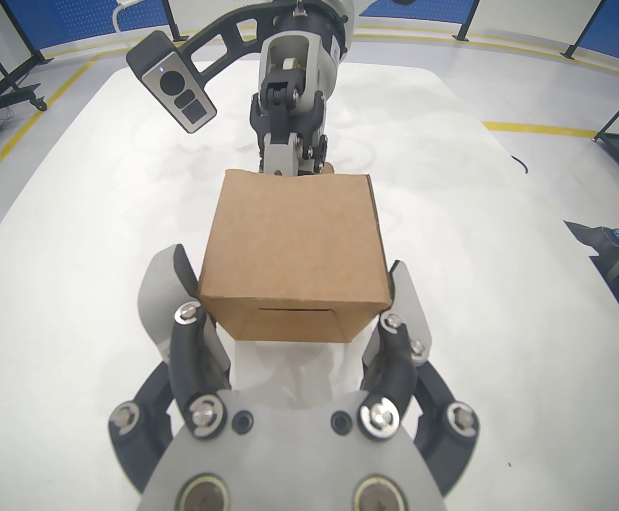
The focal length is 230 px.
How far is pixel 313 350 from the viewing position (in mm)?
158

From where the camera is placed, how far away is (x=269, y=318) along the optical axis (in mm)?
106

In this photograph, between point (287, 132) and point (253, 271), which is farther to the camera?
point (287, 132)

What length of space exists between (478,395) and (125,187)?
35.5 centimetres

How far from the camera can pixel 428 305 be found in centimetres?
17.9

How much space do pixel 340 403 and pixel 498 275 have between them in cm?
21.3

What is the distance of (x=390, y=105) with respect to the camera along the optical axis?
13.36 inches

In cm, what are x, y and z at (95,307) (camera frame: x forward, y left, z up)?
(16.8, 15.2, -3.6)

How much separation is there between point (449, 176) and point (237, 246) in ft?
0.893

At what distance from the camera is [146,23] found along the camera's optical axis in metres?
2.024

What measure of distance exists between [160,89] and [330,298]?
192mm

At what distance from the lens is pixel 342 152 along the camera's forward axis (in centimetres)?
27.5

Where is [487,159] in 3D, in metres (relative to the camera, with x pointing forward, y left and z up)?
(0.279, -0.243, 0.127)

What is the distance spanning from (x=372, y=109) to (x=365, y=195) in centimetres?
29.4

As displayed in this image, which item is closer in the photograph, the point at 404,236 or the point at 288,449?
the point at 288,449

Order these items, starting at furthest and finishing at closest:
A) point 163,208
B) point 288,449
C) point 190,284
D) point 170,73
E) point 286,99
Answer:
point 163,208 > point 170,73 > point 286,99 > point 190,284 > point 288,449

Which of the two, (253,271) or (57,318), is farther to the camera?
(57,318)

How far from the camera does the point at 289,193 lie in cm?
12.0

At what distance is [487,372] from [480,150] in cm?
28.1

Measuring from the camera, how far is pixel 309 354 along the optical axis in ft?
0.515

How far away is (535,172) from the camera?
1173mm

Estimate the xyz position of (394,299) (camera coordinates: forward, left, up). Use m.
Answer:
(0.093, -0.040, -0.016)

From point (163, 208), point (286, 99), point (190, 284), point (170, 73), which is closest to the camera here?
point (190, 284)
